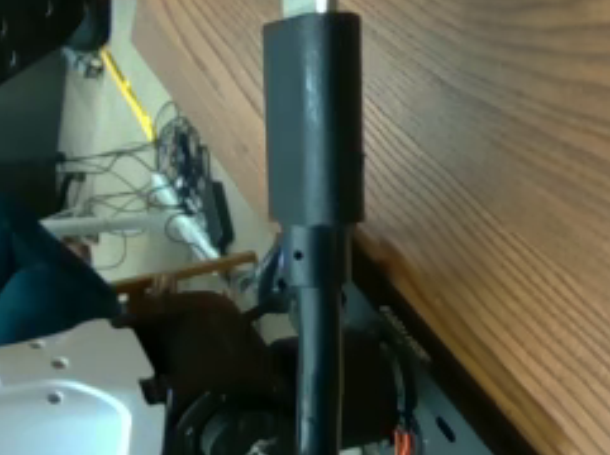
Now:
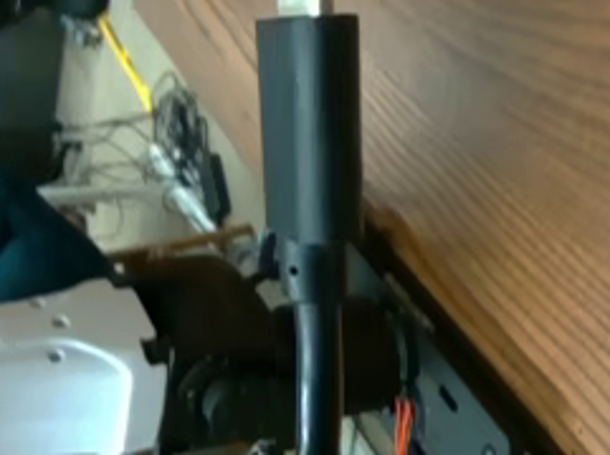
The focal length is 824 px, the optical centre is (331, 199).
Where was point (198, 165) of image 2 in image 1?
[201, 193]
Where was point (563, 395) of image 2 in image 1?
[559, 425]
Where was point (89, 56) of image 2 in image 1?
[91, 87]
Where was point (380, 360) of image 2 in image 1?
[378, 391]
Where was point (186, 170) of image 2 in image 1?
[188, 199]
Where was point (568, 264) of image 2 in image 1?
[560, 294]
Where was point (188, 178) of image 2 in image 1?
[191, 206]
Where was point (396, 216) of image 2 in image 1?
[391, 248]
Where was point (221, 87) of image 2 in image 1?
[219, 120]
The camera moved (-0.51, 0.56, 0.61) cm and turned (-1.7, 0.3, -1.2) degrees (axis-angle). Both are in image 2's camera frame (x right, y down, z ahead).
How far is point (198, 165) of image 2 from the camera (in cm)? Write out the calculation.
Match in image 1: (201, 193)
Lens distortion: small
With the camera's turn undone = (201, 193) rotated by (1.7, -0.3, 1.2) degrees = (197, 166)
Shift in x = 197 − 198 = -1 px, too small to triangulate
Estimated depth ≈ 297.1 cm
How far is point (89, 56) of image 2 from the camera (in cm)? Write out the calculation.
Match in image 1: (91, 87)
Lens distortion: small
With the camera's turn undone = (91, 87) rotated by (1.7, -0.3, 1.2) degrees = (88, 57)
Shift in x = 88 − 89 = -1 px, too small to triangulate
Estimated depth ≈ 366.8 cm
